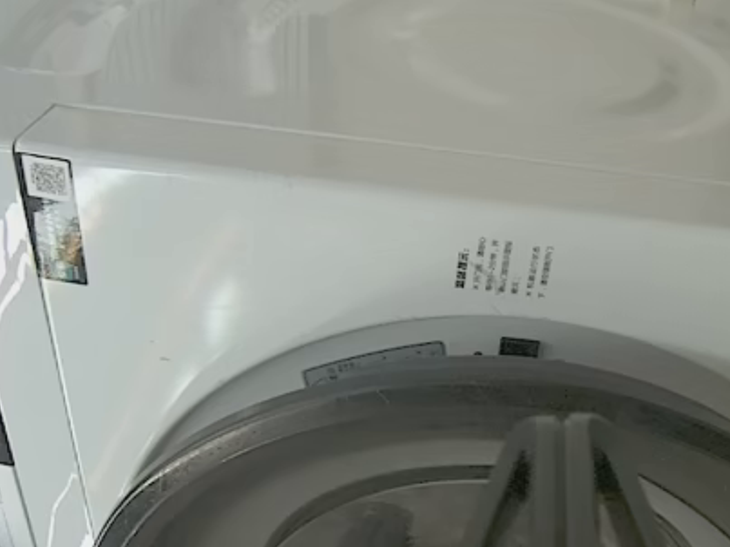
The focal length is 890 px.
The distance between the lens and the surface at (86, 243) is 479 millimetres.
In camera coordinates, the surface at (480, 93) has a depth of 566 millimetres.
The camera sees the surface at (437, 180) at a depth of 448 millimetres.
The scene depth at the surface at (669, 76) is 631 millimetres.
Relative to the camera, the surface at (214, 346) sits at a depth of 498 millimetres.
Along the camera's viewing axis, the surface at (694, 131) is 538 millimetres out.
The surface at (272, 345) has a depth from the camera of 493 millimetres.
